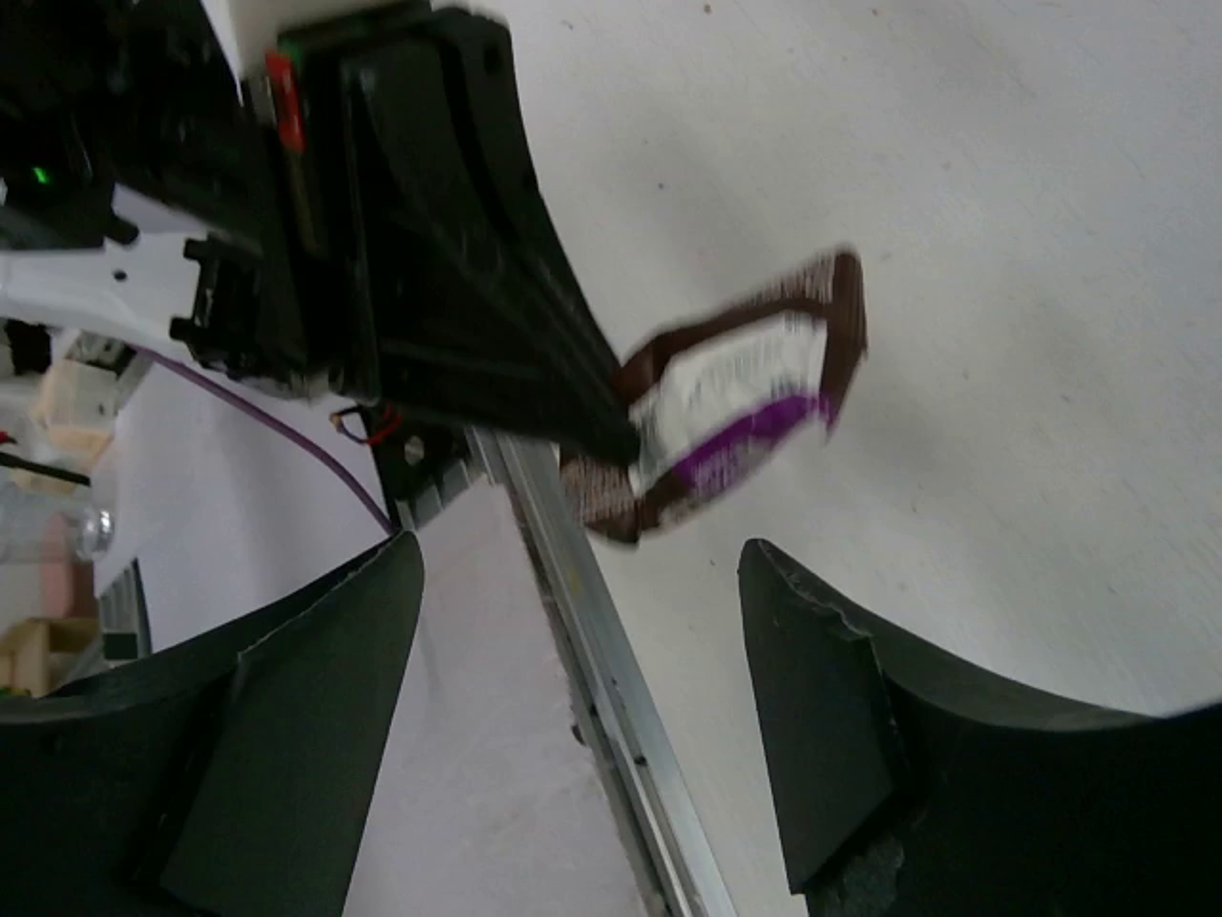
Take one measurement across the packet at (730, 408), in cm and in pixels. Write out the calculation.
Physical size ~ 4.2 cm
Edges: (683, 328), (762, 463)
Apparent size = sqrt((762 - 683)**2 + (463 - 328)**2) = 156 px
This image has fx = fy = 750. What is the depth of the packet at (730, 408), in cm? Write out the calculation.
Depth = focal length * physical size / apparent size = 750 * 4.2 / 156 = 20.2 cm
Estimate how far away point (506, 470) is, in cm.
46.4
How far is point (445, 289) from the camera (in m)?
0.204
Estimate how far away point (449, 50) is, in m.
0.177
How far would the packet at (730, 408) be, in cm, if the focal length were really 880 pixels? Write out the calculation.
Depth = focal length * physical size / apparent size = 880 * 4.2 / 156 = 23.7 cm
